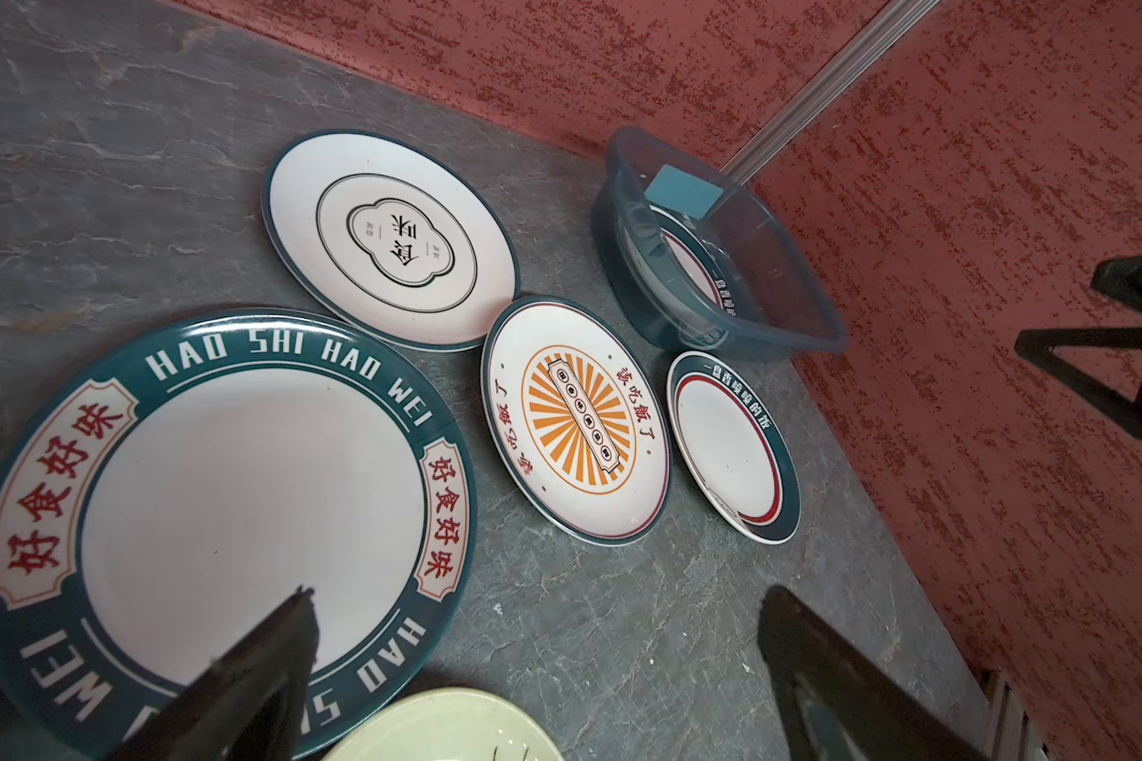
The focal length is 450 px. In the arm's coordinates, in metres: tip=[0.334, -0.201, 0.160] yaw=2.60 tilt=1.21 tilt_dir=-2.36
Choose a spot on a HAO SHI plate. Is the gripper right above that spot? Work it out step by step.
HAO SHI plate: at (250, 501)
Where the gripper would land: (350, 681)
Error right in the picture ≈ -0.057 m
Error up in the picture ≈ 0.060 m
Picture right, in the arm's axes = (cos(yaw), sin(yaw)) = (cos(2.60), sin(2.60)) = (-0.857, 0.516)
Picture up, in the arm's axes = (-sin(yaw), cos(yaw)) = (-0.516, -0.857)
Move = error right · picture right + error up · picture up = -0.057 · (-0.857, 0.516) + 0.060 · (-0.516, -0.857) = (0.018, -0.081) m
Goal = tip + move = (0.334, -0.201) + (0.018, -0.081) = (0.352, -0.282) m
Distance to move = √(0.018² + (-0.081)²) = 0.083 m
Lined up (within 0.02 m)? 0.083 ≥ 0.02, so no
